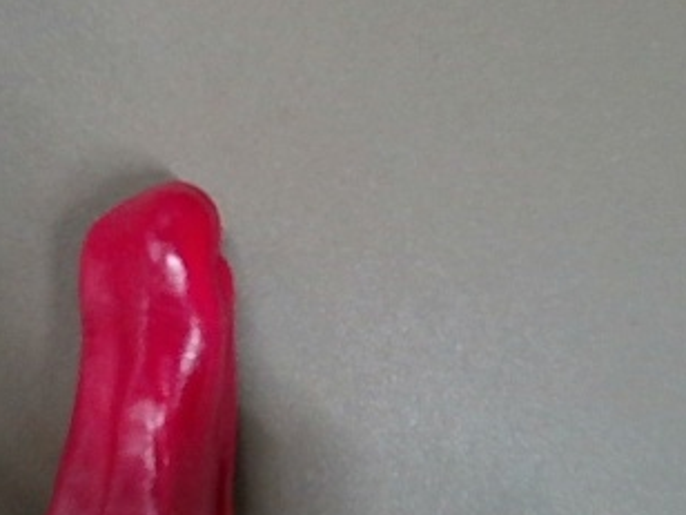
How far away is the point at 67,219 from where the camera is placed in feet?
0.516

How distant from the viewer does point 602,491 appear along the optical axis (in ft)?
0.605

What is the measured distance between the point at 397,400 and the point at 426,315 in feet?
0.058

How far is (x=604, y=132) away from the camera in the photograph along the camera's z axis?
0.181m

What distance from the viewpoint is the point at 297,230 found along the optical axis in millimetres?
168

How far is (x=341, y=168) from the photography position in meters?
0.169

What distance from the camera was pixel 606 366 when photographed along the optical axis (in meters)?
0.183

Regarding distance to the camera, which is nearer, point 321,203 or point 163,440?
point 163,440

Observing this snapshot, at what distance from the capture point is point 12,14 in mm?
154

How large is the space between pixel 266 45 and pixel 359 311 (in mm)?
54

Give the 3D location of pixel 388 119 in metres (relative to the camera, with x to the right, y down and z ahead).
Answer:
(0.008, -0.026, 0.171)

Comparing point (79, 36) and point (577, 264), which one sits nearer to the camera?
point (79, 36)

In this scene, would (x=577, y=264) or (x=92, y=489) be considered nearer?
(x=92, y=489)

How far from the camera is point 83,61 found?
6.19 inches

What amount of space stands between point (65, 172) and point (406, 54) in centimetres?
6.9

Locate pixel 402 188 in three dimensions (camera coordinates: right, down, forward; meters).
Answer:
(0.011, -0.013, 0.172)

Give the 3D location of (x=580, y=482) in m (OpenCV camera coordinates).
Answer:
(0.048, 0.046, 0.183)

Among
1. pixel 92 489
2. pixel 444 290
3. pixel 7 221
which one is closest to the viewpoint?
pixel 92 489

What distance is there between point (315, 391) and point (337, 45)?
6.6 centimetres

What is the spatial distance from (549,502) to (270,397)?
0.062 metres

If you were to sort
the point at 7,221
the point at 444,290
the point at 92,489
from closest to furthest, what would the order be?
the point at 92,489
the point at 7,221
the point at 444,290

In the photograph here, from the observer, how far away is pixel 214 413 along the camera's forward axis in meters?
0.141

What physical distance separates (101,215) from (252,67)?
4.0cm
